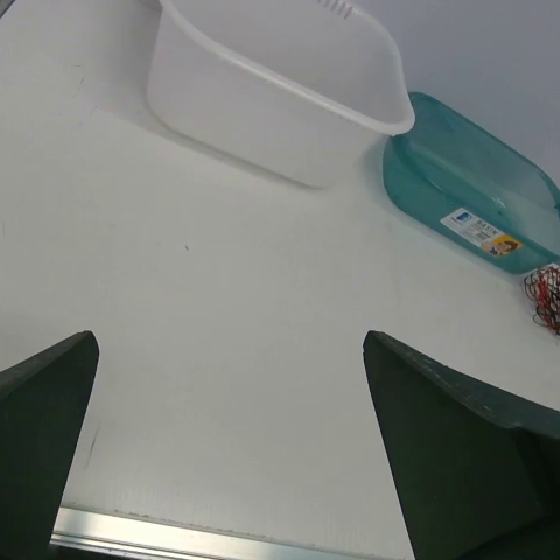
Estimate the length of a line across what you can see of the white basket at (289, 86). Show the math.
Actual size ≈ 34.3 cm
Opposite edges: (148, 93), (406, 93)
Apparent size = 406 - 148 = 258 px
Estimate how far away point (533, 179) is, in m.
0.82
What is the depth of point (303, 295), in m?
0.55
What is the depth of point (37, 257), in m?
0.44
